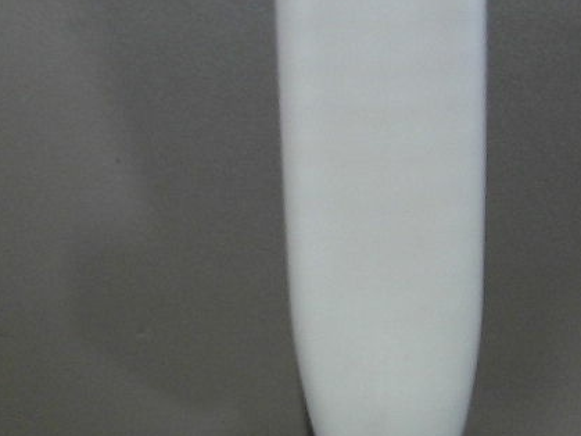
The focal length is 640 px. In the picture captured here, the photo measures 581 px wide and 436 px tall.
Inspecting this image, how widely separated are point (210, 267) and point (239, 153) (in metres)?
0.035

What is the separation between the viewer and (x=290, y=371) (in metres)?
0.197

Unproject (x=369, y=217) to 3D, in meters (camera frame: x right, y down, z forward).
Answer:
(0.014, 0.000, 0.114)

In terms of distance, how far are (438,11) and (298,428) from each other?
0.136 meters

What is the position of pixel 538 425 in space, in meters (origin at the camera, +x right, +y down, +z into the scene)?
(0.078, 0.065, 0.194)

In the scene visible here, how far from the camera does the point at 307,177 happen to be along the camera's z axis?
0.391ft

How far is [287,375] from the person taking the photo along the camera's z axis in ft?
0.649

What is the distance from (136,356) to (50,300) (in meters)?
0.031

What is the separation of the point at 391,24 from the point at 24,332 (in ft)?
0.496

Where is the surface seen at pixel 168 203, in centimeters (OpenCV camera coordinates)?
(-3.6, -0.4, 19.3)

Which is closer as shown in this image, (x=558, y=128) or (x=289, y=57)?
(x=289, y=57)

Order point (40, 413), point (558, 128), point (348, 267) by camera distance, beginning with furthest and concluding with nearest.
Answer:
point (40, 413) → point (558, 128) → point (348, 267)

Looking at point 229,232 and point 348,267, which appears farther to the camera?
point 229,232

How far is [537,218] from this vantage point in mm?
185

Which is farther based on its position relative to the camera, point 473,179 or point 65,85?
point 65,85

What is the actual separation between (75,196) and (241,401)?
80 millimetres

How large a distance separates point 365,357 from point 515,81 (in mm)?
104

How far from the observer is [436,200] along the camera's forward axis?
0.375ft

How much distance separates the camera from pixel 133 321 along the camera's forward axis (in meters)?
0.199

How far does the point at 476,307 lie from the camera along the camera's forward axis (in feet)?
0.398

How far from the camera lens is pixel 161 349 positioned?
20.0 centimetres

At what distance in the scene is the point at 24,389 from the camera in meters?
0.205

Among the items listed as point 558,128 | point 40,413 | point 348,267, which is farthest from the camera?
point 40,413
